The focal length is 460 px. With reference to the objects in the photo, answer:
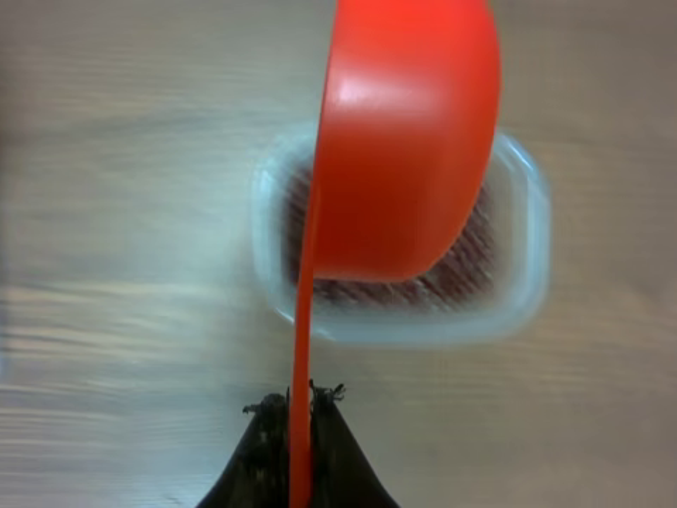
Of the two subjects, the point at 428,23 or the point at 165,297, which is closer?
the point at 428,23

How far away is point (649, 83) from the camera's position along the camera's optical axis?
0.347 meters

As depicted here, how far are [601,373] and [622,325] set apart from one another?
0.039m

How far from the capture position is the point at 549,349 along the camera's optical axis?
0.349m

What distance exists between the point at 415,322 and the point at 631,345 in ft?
0.556

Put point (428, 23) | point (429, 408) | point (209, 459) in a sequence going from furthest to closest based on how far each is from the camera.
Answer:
point (429, 408)
point (209, 459)
point (428, 23)

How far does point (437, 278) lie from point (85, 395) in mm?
258

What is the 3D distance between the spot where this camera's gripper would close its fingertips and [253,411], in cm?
23.9

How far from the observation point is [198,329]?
12.21 inches

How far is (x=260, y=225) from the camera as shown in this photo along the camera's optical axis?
1.022 ft

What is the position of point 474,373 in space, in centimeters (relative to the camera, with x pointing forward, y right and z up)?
(34.2, 9.9, -8.7)

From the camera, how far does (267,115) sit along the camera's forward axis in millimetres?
307

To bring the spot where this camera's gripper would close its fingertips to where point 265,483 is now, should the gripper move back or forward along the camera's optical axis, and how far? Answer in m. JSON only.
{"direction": "back", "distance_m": 0.035}

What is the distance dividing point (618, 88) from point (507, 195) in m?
0.115

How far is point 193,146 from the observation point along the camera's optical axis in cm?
30.1

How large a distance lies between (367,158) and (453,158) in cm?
1.9

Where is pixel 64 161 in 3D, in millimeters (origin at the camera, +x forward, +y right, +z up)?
(290, -182, 61)

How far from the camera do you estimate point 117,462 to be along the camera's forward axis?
1.010 feet

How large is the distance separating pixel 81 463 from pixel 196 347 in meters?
0.114

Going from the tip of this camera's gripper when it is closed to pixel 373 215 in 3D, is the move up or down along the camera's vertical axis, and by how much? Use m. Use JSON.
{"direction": "up", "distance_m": 0.043}

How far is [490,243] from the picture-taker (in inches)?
13.24

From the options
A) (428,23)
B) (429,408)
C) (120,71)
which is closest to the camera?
(428,23)

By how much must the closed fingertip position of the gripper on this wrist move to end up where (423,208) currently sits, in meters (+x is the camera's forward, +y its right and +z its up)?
(0.007, 0.025, 0.044)

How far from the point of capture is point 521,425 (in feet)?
1.147

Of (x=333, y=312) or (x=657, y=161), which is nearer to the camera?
(x=333, y=312)

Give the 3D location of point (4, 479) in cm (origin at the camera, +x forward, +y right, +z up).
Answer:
(29.7, -22.9, -15.5)

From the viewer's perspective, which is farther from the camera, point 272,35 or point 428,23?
point 272,35
